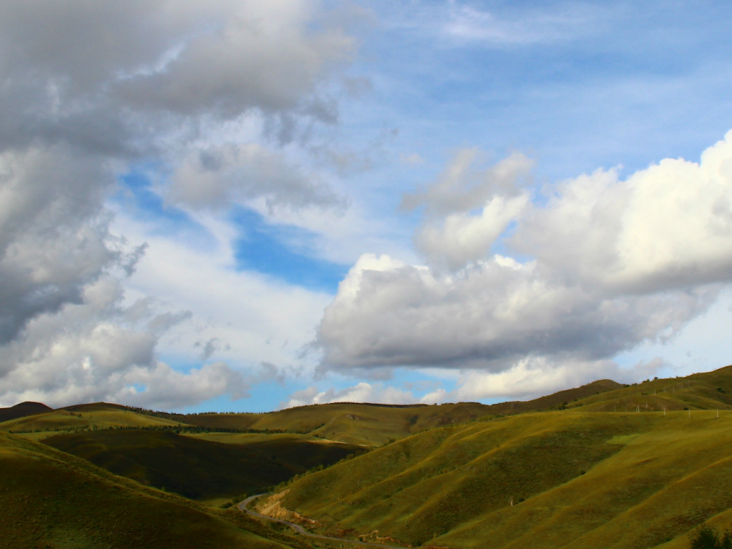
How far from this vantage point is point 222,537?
56.4 metres

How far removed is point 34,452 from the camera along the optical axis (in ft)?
245

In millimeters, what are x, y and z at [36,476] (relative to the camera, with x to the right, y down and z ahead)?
(-24838, 15103, 62417)

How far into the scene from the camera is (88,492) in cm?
6078

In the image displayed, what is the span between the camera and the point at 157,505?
197 ft

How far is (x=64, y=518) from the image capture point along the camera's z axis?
188ft

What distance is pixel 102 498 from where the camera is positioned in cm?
6032

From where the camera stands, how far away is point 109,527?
185 feet

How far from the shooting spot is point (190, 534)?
184ft

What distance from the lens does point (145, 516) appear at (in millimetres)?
58033
